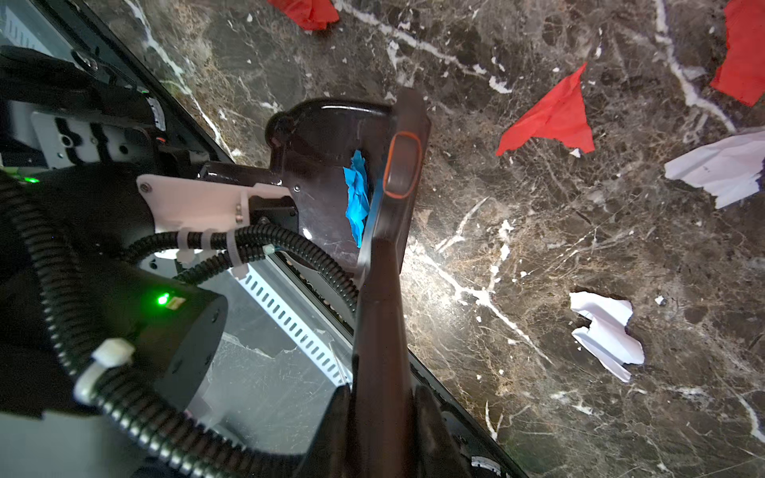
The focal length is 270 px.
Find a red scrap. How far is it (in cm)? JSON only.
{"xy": [556, 118], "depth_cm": 22.6}
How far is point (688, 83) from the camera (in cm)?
20.0
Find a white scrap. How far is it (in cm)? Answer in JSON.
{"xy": [604, 339], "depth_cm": 25.0}
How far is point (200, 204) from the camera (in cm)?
17.4
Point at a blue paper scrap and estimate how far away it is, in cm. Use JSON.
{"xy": [357, 211], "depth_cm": 25.8}
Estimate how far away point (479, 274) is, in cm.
28.6
